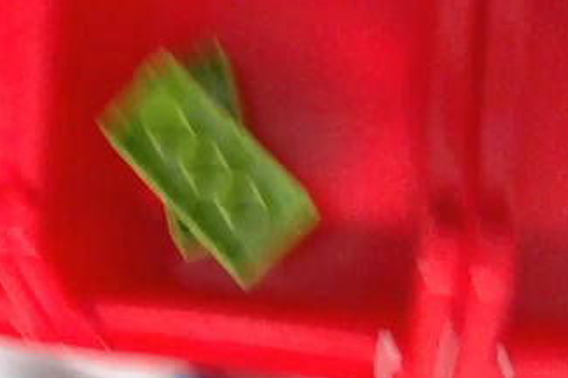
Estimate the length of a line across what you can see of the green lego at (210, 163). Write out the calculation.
Actual size ≈ 3.2 cm
Edge pixels: (168, 204), (245, 130)
Size in the image = sqrt((245 - 168)^2 + (204 - 130)^2) = 107 px
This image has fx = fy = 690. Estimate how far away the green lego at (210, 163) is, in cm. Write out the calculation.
Depth = focal length * actual size / size in the image = 690 * 3.2 / 107 = 20.6 cm
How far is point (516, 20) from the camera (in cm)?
15.8
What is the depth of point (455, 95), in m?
0.161
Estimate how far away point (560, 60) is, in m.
0.222
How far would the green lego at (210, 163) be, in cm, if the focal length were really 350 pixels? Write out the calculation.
Depth = focal length * actual size / size in the image = 350 * 3.2 / 107 = 10.5 cm
